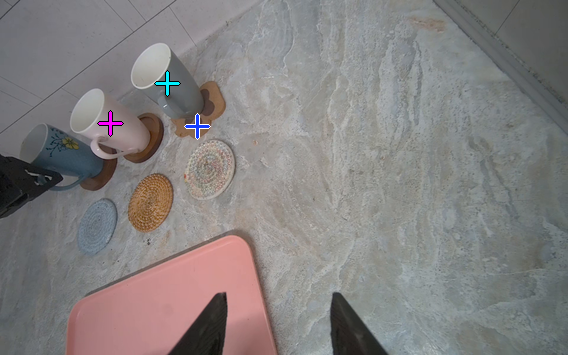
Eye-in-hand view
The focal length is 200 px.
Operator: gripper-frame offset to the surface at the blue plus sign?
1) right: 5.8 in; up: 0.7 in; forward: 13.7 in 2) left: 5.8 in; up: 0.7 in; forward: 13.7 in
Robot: 2)
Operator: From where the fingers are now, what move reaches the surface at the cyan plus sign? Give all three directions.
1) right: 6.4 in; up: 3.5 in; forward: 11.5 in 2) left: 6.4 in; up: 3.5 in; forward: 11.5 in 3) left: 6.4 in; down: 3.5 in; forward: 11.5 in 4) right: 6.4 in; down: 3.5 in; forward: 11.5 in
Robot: 2)
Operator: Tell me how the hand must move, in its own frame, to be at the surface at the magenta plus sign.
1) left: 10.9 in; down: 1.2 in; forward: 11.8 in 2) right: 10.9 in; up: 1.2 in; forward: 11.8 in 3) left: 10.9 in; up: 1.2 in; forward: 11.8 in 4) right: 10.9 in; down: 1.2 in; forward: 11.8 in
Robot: 3)
